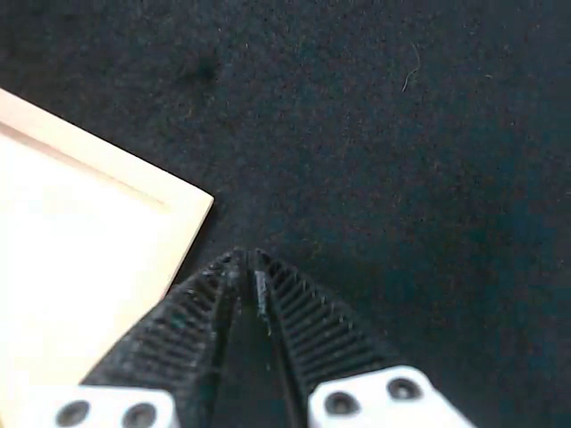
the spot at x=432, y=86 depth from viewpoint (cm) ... 17.0
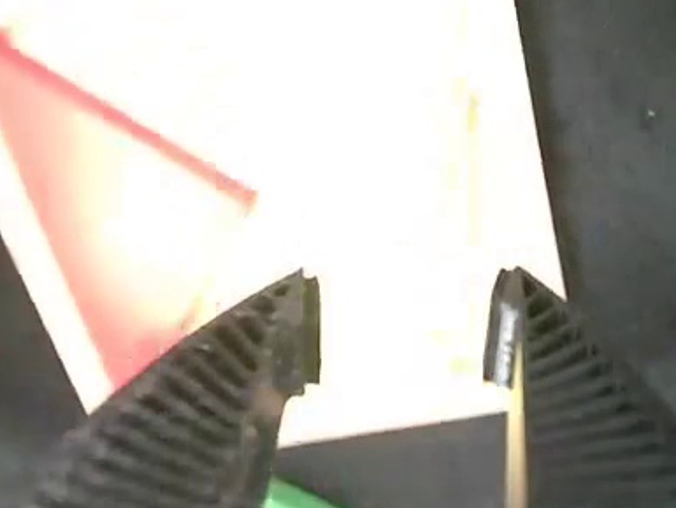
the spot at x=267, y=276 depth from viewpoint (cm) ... 19.0
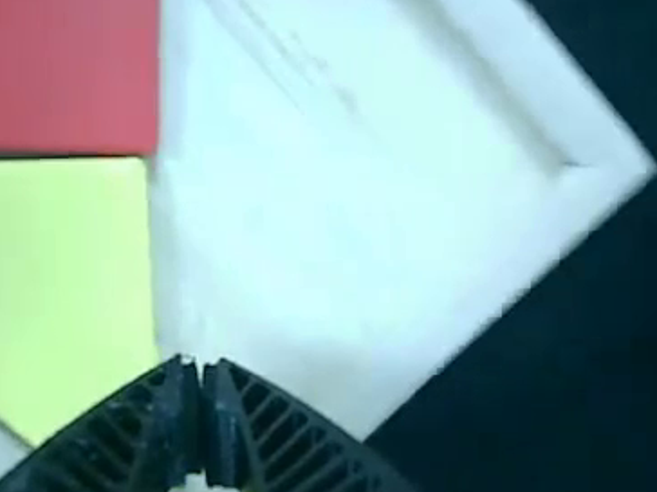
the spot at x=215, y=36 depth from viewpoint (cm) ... 13.6
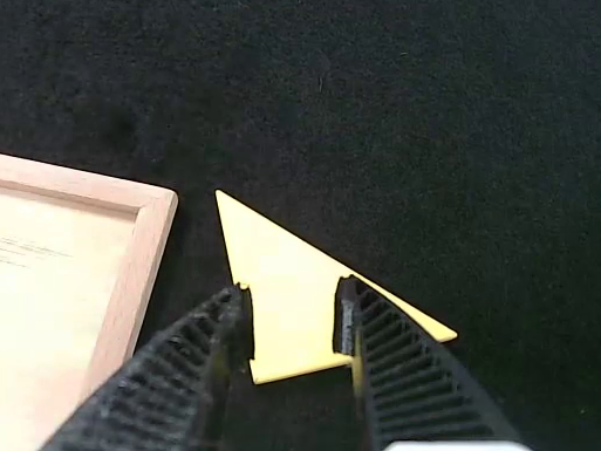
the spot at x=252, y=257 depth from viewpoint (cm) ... 18.8
